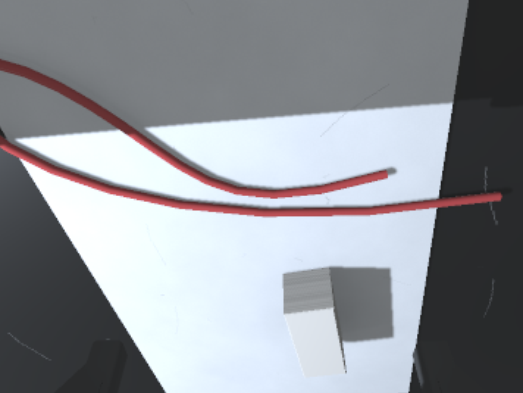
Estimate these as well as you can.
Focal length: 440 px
Are the gripper fingertips closer than 30 cm to the block located at [313, 323]? Return a boolean. -> true
Is the gripper's aim off the spot at pixel [300, 96] by no more than 1 cm? Return a boolean. -> false
How far forward must the end effector still travel before its fingertips draw even with the spot at pixel [300, 96]? Reply in plain English. -> Something like 12.4 cm.
What distance along the pointing axis separates the jaws from the spot at pixel [522, 86]? Reply in plain English. -> 12.5 cm more.
Determine if the end effector, advanced 20 cm along its pointing direction, would still be short of the spot at pixel [121, 195]. Return a boolean. -> false
Which way should I jog the tool to line it up with the spot at pixel [121, 195], left or right? Reply in plain English. -> Left, judging by the image.
Which way is the spot at pixel [522, 86], left or right of the gripper jaws? Reply in plain English. -> It's right for the spot at pixel [522, 86].
